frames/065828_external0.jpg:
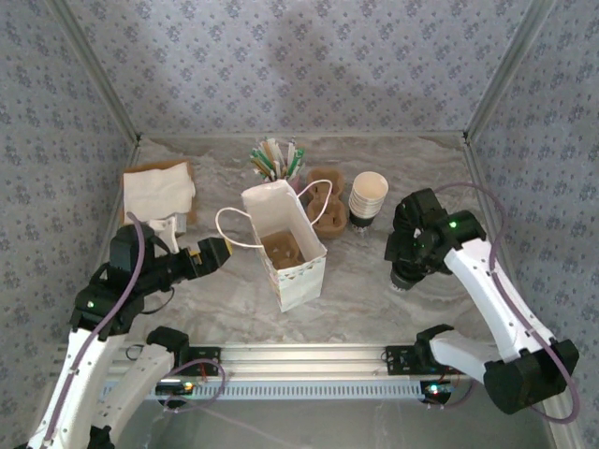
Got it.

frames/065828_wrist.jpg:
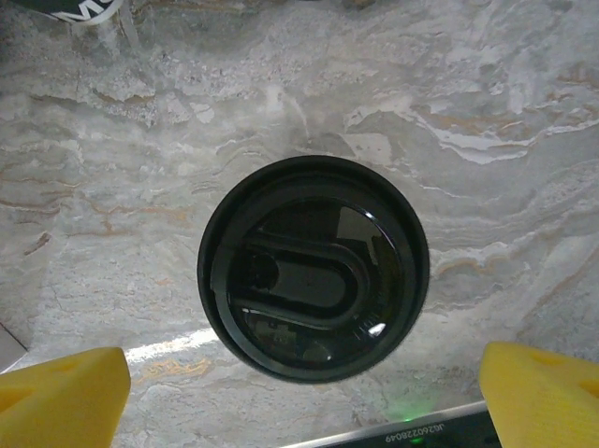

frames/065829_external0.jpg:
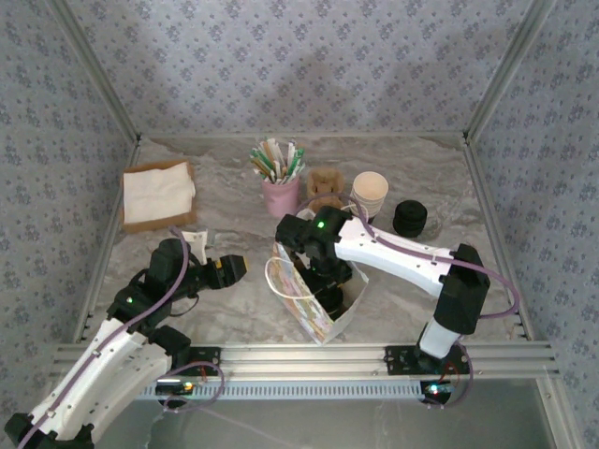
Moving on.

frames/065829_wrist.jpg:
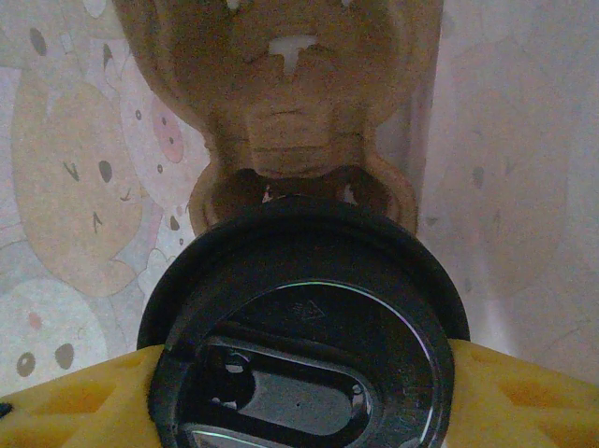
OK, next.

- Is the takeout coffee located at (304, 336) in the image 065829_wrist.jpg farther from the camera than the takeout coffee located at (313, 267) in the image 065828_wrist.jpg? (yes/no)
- No.
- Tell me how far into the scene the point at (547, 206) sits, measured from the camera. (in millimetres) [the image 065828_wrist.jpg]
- ~244mm.
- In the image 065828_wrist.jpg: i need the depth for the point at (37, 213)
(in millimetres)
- ~248mm.
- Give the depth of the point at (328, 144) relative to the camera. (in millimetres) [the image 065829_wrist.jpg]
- ~110mm.
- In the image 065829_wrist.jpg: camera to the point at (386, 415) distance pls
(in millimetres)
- ~81mm.
